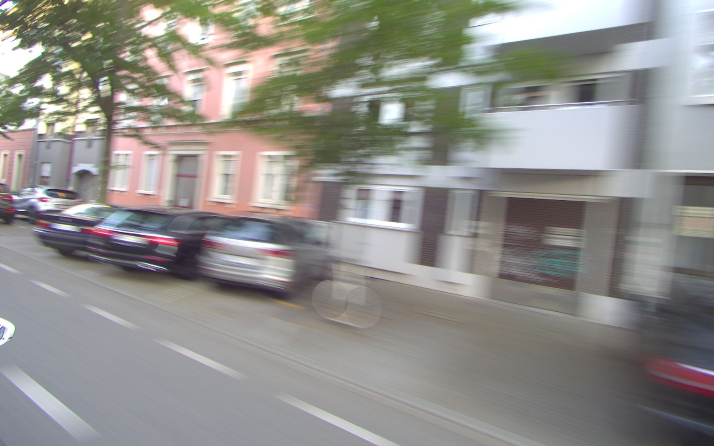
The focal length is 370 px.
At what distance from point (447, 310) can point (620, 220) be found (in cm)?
443

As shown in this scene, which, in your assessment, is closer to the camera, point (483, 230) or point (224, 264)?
point (224, 264)

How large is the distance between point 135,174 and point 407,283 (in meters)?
15.9

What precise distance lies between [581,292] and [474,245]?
2718 millimetres

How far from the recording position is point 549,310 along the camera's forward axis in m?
8.97

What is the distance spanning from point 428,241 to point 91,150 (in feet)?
71.3

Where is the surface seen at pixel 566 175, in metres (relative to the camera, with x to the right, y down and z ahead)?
(5.03, -1.34, 8.89)

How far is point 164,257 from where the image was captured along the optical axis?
6838 mm

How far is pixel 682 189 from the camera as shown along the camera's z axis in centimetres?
791

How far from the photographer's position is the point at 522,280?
933 centimetres

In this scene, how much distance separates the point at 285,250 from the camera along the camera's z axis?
6.76 metres

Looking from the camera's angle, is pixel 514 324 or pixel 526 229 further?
pixel 526 229

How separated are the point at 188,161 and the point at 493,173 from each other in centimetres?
1489

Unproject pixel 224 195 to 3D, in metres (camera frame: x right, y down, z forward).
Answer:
(-5.86, -1.58, 16.02)

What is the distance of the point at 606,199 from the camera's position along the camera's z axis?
8.43 meters

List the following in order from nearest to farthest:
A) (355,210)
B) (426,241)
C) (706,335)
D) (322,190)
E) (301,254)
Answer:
(706,335) < (355,210) < (301,254) < (426,241) < (322,190)

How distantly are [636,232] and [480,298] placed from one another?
3.74 metres

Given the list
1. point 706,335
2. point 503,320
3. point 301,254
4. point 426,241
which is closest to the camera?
point 706,335

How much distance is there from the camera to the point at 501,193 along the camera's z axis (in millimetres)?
9669

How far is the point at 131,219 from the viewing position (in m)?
7.13

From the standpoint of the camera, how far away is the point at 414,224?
1085 centimetres

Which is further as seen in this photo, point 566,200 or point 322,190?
point 322,190

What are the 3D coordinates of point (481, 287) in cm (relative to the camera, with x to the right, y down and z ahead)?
(328, 140, 977)
